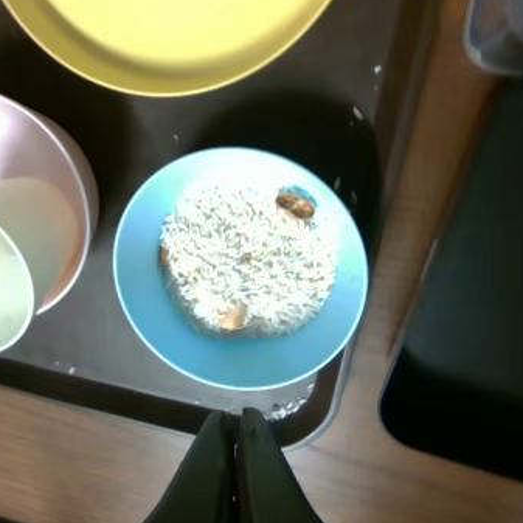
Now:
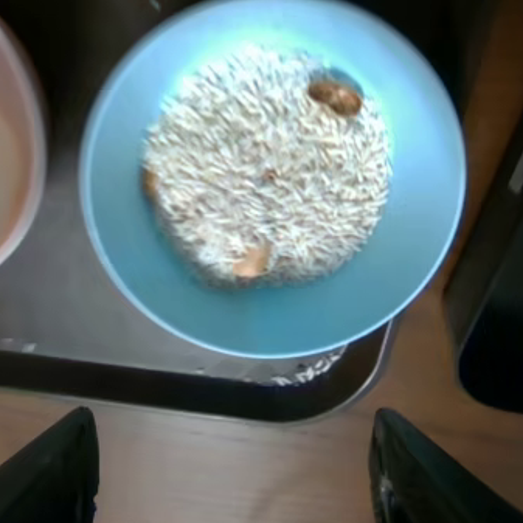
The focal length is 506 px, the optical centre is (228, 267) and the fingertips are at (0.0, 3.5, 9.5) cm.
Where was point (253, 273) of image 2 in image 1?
[232, 327]
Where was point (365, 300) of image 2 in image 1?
[309, 353]
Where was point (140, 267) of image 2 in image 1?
[152, 315]
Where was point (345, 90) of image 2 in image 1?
[303, 201]
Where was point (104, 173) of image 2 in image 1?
[128, 249]
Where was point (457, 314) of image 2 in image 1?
[388, 369]
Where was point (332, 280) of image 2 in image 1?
[292, 336]
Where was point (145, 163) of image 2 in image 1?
[161, 242]
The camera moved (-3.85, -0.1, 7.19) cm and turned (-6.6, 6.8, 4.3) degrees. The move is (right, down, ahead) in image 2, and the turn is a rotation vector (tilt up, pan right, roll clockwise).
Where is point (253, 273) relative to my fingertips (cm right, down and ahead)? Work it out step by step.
In image 1: (232, 327)
Lens distortion: small
Corrected for the turn = (232, 327) rotated by (6.6, -6.8, -4.3) degrees = (174, 270)
Parallax in x = 174 - 253 = -79 px
Pixels from centre = 174 - 228 = -54 px
Depth = (focal length * move right - pixels from centre * move ahead) / parallax = (506 * (-3.85) - (-54) * 7.19) / (-79) = (-1948.1 - (-388.26)) / (-79) = -1559.84 / (-79) = 19.7 cm
Right of the camera = (x - centre x) * depth / focal length = (253 - 228) * 19.7 / 506 = 1.0 cm
Down from the camera = (y - centre y) * depth / focal length = (273 - 267) * 19.7 / 506 = 0.2 cm
From the fingertips = (right, down, depth) - fingertips = (1.0, 0.2, 19.7) - (0.0, 3.5, 9.5) = (1.0, -3.3, 10.2) cm
Between the fingers? no
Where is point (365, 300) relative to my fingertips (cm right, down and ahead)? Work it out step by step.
In image 1: (309, 353)
Lens distortion: small
Corrected for the turn = (309, 353) rotated by (6.6, -6.8, -4.3) degrees = (252, 289)
Parallax in x = 252 - 365 = -113 px
Pixels from centre = 252 - 228 = 24 px
Depth = (focal length * move right - pixels from centre * move ahead) / parallax = (506 * (-3.85) - 24 * 7.19) / (-113) = (-1948.1 - 172.56) / (-113) = -2120.66 / (-113) = 18.8 cm
Right of the camera = (x - centre x) * depth / focal length = (365 - 228) * 18.8 / 506 = 5.1 cm
Down from the camera = (y - centre y) * depth / focal length = (300 - 267) * 18.8 / 506 = 1.2 cm
From the fingertips = (right, down, depth) - fingertips = (5.1, 1.2, 18.8) - (0.0, 3.5, 9.5) = (5.1, -2.3, 9.3) cm
Between the fingers? no
